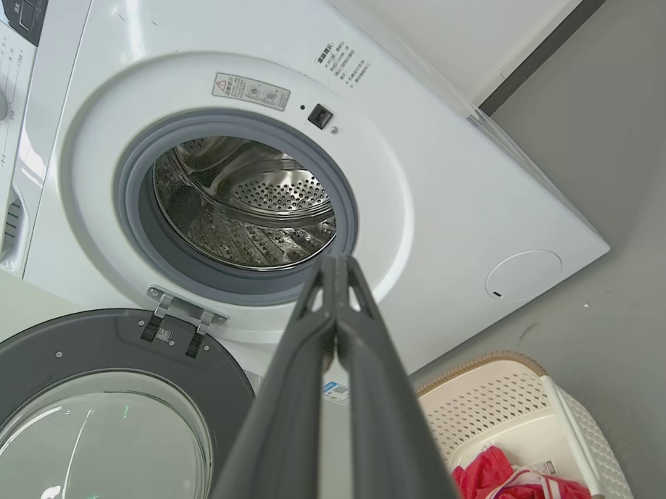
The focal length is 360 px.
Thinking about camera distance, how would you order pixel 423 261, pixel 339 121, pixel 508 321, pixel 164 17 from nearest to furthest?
pixel 164 17 < pixel 339 121 < pixel 423 261 < pixel 508 321

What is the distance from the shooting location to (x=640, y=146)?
1.902ft

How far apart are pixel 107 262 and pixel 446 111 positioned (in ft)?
1.767

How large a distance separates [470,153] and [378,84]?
0.138 m

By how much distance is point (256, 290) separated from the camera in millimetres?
629

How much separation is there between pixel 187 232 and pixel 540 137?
0.813 metres

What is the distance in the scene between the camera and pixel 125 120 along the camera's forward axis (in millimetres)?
416

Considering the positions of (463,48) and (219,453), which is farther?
(463,48)

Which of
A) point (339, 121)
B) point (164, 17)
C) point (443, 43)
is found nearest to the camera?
point (164, 17)

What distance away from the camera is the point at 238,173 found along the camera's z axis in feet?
2.836

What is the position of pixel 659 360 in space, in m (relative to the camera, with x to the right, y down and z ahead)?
(0.407, 0.139, 0.436)

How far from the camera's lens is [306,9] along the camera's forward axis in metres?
0.329

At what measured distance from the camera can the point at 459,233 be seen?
1.634 ft

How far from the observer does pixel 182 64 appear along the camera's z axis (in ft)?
1.230

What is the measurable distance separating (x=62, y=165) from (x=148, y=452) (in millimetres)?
420

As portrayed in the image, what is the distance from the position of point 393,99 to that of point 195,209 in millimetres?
615

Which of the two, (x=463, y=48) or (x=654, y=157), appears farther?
(x=463, y=48)

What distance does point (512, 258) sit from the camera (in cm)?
53.0

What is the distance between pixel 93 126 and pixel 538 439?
0.718 metres

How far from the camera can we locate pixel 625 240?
53.8 centimetres

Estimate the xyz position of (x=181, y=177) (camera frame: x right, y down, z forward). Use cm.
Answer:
(-37.0, -17.4, 86.2)

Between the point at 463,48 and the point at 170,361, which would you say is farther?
the point at 463,48

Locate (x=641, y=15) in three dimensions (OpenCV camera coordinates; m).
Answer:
(0.622, -0.472, 0.687)
